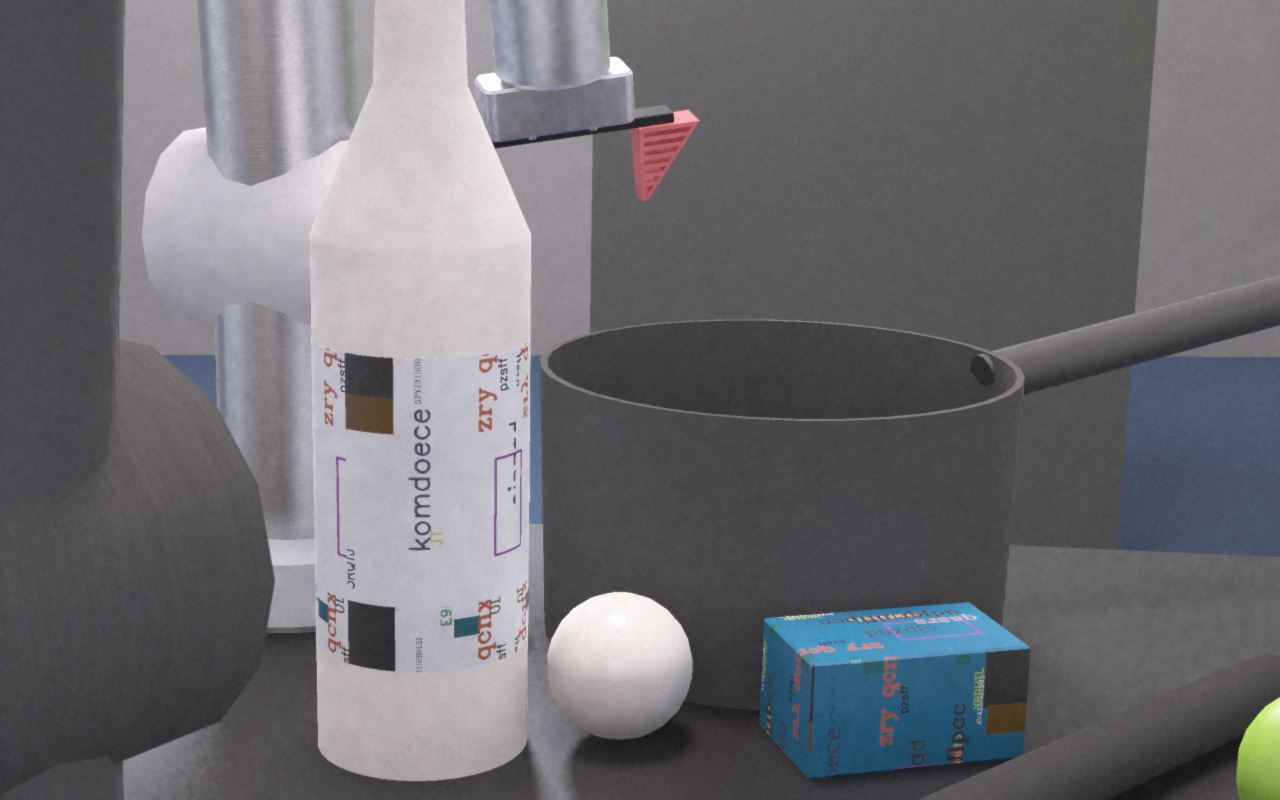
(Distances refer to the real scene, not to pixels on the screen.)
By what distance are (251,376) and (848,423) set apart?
259 millimetres

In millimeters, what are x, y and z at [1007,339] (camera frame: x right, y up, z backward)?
(469, 77, -2596)

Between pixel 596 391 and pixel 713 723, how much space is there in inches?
7.69

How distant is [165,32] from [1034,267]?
89.66 inches

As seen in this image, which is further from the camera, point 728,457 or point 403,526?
point 728,457

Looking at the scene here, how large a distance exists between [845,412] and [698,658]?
201 mm

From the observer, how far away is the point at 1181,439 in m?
3.794

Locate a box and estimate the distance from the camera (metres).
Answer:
(893, 689), 0.715 metres

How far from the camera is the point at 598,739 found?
0.746 m

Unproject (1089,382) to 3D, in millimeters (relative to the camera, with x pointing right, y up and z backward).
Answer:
(575, 22, -2599)

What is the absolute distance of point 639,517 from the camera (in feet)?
2.548

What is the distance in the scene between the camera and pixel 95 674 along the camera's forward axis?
0.424 meters

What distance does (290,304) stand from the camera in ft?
2.730

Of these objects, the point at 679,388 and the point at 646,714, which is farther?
the point at 679,388

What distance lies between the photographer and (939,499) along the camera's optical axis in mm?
774

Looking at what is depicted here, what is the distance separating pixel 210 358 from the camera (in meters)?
4.323

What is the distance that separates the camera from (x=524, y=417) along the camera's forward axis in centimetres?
70.6

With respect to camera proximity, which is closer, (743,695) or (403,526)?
(403,526)
